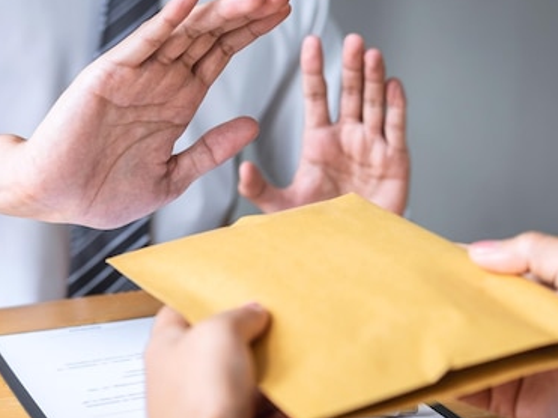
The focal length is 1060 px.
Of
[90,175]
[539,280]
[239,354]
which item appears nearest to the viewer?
[239,354]

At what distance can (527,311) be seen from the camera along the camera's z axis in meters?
0.58

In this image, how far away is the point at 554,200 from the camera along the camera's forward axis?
265 cm

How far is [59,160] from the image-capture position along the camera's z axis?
944 millimetres

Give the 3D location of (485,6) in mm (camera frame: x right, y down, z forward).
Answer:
(468, -459, 2428)

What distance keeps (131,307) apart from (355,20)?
138cm

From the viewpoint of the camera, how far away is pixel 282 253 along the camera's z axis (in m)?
0.65

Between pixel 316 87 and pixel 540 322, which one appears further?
pixel 316 87

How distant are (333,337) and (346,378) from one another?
0.04m

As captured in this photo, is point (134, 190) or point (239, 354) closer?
point (239, 354)

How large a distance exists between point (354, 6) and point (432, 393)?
1846mm

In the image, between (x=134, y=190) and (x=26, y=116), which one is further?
(x=26, y=116)

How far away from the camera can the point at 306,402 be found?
0.50 meters

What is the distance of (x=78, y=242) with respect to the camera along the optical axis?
4.38 ft

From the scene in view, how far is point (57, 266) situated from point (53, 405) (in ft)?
2.06

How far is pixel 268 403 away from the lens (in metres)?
0.67

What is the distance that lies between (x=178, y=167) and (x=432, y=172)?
1514 mm

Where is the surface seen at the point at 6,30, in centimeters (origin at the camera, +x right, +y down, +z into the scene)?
(-35, -23, 137)

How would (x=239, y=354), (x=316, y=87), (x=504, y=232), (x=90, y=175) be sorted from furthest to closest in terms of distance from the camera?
(x=504, y=232)
(x=316, y=87)
(x=90, y=175)
(x=239, y=354)

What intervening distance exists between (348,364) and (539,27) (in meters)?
2.13

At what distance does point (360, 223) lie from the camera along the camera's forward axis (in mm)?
702

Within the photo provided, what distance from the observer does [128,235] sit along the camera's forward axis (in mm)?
1354

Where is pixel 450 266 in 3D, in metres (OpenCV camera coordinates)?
(0.10, 0.03, 0.63)
